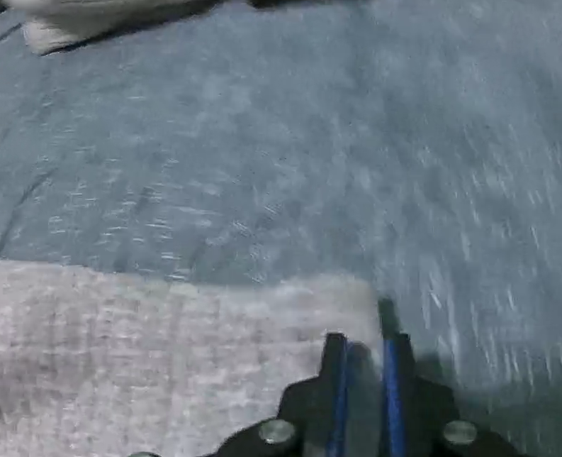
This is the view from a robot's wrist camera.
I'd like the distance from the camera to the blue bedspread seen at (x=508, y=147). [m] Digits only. 0.178
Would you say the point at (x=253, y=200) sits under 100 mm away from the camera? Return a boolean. False
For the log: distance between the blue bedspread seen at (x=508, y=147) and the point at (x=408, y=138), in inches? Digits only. 1.9
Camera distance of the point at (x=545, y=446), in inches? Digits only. 4.2
